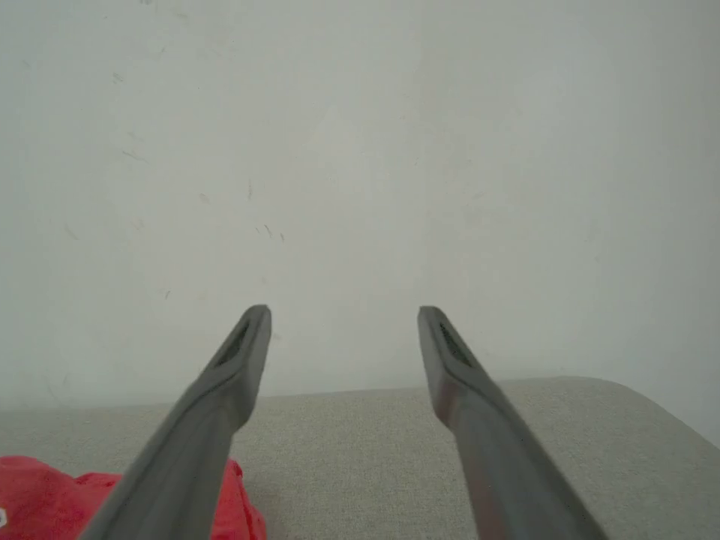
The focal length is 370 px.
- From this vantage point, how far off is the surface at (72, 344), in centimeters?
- It's 55 cm away.
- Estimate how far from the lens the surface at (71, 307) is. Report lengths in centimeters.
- Its depth is about 53 cm.
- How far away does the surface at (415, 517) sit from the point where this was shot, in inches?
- About 11 in.
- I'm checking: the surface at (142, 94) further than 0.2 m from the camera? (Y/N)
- Y.
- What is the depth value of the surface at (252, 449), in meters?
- Somewhere near 0.37 m.
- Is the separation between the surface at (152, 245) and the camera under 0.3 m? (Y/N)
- N.
